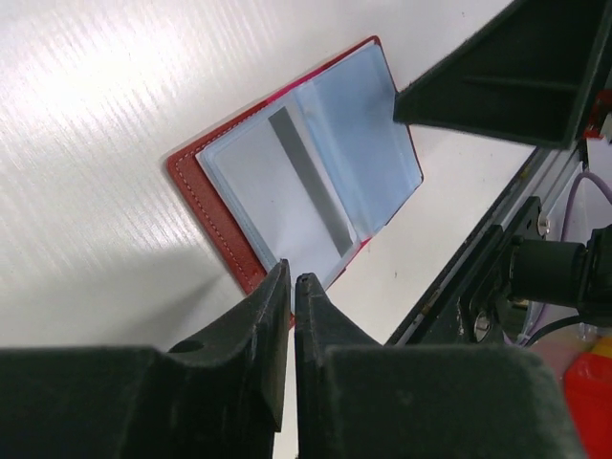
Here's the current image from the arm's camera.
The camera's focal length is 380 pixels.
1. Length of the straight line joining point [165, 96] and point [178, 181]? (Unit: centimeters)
Approximately 3 cm.
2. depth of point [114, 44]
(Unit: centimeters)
Maybe 13 cm.
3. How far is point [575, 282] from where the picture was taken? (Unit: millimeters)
Estimated at 326 mm.
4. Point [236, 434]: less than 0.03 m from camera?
nope
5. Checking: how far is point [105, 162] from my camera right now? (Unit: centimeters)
Point [105, 162] sits about 14 cm away.
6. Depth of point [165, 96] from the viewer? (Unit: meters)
It's roughly 0.15 m from the lens.
